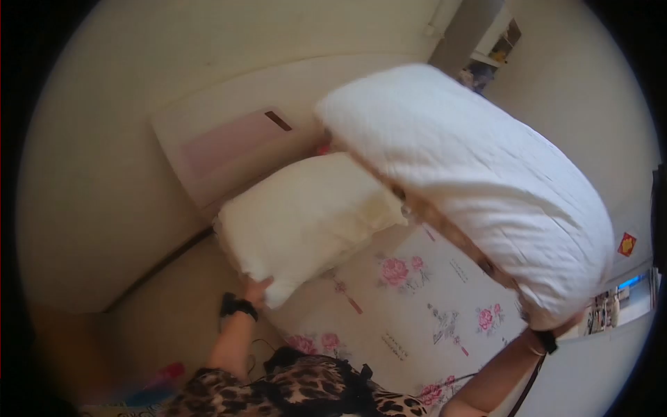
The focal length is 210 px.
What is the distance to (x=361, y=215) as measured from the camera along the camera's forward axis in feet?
2.407

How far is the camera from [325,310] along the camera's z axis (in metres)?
0.922

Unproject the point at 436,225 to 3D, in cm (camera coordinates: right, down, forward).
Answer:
(13.0, 0.9, 27.3)

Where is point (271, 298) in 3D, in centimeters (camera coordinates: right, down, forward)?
(-20.6, 23.3, 57.6)

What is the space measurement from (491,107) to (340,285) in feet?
2.991

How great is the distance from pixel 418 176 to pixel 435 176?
2.4 cm

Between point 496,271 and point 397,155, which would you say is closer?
point 496,271

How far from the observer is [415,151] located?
0.270 meters

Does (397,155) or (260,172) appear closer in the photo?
(397,155)

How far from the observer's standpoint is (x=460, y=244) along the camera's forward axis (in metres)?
0.249

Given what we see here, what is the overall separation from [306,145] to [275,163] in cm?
18.1

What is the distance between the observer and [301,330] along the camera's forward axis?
33.72 inches

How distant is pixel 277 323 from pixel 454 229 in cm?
86.9

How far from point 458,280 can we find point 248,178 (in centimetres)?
125.1

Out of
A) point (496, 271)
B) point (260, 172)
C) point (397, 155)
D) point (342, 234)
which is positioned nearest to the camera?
point (496, 271)

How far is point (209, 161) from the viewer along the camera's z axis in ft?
2.222

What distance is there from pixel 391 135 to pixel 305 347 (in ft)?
2.972

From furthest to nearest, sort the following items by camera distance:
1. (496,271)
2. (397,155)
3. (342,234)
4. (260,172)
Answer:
(260,172) → (342,234) → (397,155) → (496,271)

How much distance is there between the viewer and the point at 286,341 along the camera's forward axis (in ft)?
2.687

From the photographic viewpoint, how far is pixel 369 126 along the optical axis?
304mm

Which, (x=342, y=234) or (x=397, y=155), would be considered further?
(x=342, y=234)

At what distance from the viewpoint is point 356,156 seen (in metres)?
0.327

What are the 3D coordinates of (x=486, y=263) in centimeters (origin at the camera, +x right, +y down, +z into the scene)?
(17.7, 5.3, 21.4)
